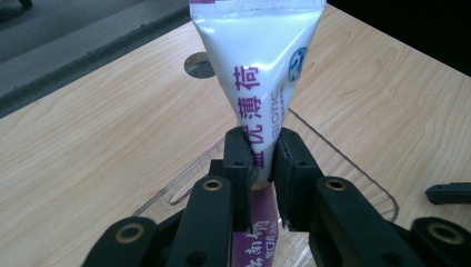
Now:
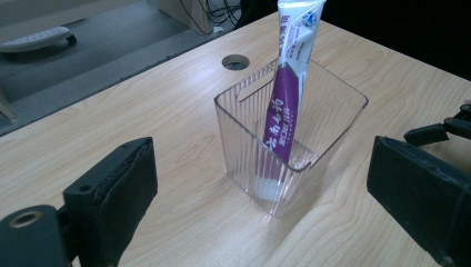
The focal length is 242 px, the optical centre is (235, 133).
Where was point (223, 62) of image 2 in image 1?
[187, 64]
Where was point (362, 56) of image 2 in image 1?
[370, 55]
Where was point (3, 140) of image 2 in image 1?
out of view
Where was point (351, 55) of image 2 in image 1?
[356, 53]
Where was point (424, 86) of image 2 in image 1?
[449, 103]
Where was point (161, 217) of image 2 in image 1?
out of view
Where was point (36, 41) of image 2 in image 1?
out of view
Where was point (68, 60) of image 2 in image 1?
[23, 28]
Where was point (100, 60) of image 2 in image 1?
[63, 29]
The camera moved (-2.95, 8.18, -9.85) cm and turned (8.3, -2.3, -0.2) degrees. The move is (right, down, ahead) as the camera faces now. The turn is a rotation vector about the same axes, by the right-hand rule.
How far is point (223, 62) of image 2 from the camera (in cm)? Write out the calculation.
Same point in image 1: (187, 64)
Lens distortion: small
With the camera's turn undone = (187, 64) rotated by (-8.3, 2.3, 0.2) degrees = (198, 101)
Parallax in y = 101 - 62 = 39 px
Pixels from centre = 101 - 133 = -32 px
Depth = (focal length * move down - pixels from centre * move ahead) / parallax = (242 * 8.18 - (-32) * (-9.85)) / 39 = (1979.56 - 315.2) / 39 = 1664.36 / 39 = 42.7 cm
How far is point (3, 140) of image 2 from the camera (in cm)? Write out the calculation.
Same point in image 1: out of view, so can't triangulate
Depth ~ 31.2 cm
